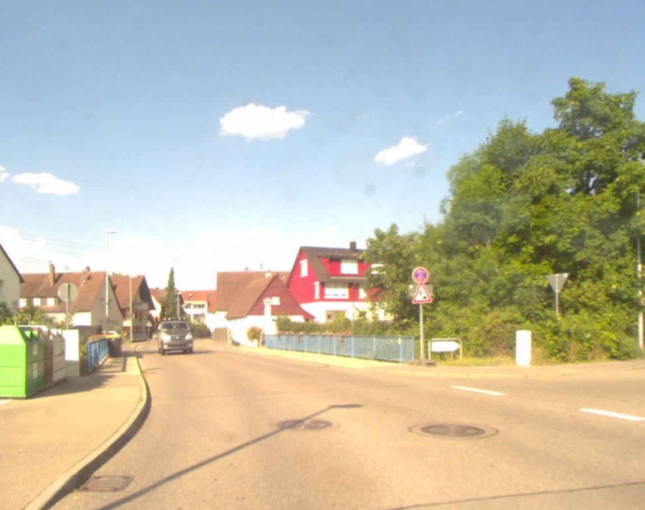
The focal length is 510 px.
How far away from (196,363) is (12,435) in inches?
577

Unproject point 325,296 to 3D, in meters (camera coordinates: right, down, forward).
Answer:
(-0.14, 4.40, 52.90)

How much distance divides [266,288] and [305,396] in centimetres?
4014

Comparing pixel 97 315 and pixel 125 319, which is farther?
pixel 125 319

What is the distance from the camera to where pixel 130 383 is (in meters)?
13.2

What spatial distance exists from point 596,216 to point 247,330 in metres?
32.6

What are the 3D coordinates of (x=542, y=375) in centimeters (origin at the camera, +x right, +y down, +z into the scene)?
(647, 369, 1593)

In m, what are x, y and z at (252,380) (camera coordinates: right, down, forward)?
(-2.09, 3.64, 14.19)

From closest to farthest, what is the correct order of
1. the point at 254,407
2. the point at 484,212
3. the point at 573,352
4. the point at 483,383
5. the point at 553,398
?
1. the point at 254,407
2. the point at 553,398
3. the point at 483,383
4. the point at 573,352
5. the point at 484,212

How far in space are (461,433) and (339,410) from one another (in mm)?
2826

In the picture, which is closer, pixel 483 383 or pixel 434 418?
pixel 434 418

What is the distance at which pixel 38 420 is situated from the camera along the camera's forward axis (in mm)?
7750

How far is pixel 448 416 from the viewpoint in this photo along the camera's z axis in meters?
9.08

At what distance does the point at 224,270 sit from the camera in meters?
73.1

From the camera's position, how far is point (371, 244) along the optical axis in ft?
100

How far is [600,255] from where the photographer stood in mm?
24001

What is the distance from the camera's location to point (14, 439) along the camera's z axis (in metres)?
6.48

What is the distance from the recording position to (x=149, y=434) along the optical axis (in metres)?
7.48

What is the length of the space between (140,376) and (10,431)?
825 centimetres

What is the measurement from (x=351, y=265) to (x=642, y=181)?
34.0 metres

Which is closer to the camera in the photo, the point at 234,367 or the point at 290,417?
the point at 290,417

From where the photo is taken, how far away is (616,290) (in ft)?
72.1

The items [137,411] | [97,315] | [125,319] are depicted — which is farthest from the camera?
[125,319]
